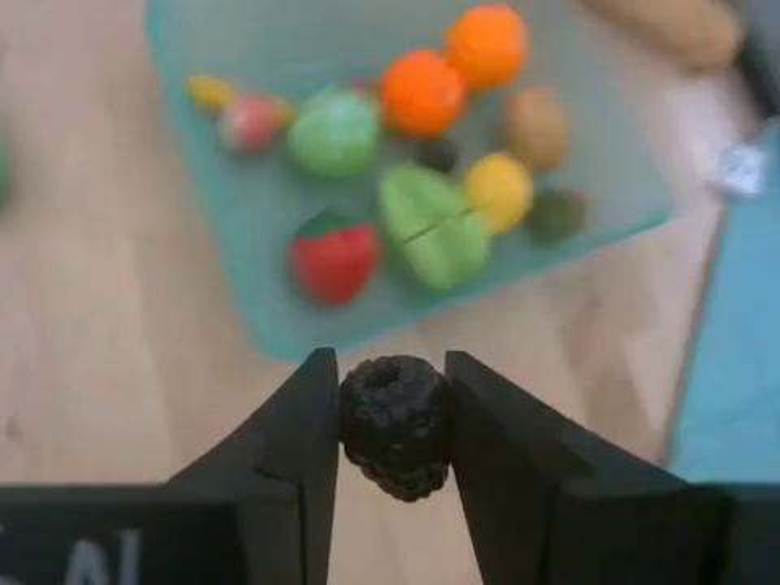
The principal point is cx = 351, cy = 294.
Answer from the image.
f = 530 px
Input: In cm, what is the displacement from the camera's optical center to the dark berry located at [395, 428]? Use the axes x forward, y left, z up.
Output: [9.1, -0.8, -2.4]
